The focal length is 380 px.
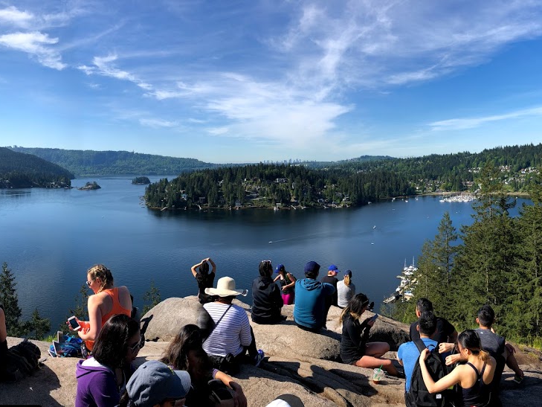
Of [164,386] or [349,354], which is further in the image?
[349,354]

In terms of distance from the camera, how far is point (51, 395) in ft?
13.3

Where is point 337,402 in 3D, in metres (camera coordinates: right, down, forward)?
(0.82, 2.48, 4.81)

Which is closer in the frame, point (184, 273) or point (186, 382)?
point (186, 382)

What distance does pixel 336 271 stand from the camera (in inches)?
359

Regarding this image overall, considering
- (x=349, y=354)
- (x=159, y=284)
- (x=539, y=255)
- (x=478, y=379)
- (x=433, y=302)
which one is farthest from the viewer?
(x=159, y=284)

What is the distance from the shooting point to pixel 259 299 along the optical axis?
289 inches

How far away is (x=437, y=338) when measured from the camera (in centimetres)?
546

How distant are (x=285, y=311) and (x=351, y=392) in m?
4.86

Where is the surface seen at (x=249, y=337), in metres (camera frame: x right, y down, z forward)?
(-0.29, 1.73, 4.91)

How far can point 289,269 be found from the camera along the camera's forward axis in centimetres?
4907

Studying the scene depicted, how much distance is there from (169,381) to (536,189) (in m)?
18.4

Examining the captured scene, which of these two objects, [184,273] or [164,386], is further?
[184,273]

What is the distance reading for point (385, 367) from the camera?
6.02 meters

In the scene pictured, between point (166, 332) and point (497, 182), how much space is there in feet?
85.3

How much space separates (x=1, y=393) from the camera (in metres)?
3.90

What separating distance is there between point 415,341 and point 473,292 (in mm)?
20962

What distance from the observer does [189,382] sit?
9.07 feet

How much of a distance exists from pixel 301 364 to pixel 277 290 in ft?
5.43

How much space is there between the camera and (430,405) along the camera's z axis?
4319 millimetres

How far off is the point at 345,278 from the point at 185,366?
6.51 metres

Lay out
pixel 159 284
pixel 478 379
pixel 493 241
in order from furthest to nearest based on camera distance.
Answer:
pixel 159 284 > pixel 493 241 > pixel 478 379

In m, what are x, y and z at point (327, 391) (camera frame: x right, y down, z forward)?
(0.71, 2.42, 4.95)
